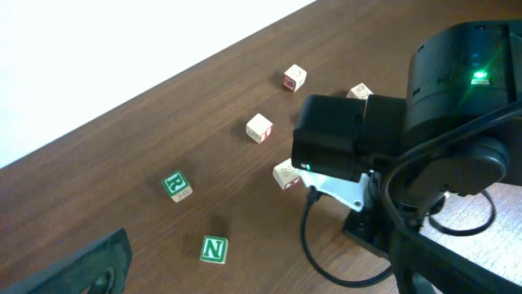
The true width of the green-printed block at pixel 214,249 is 3.1 cm.
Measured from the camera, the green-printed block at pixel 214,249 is 33.5 cm away.
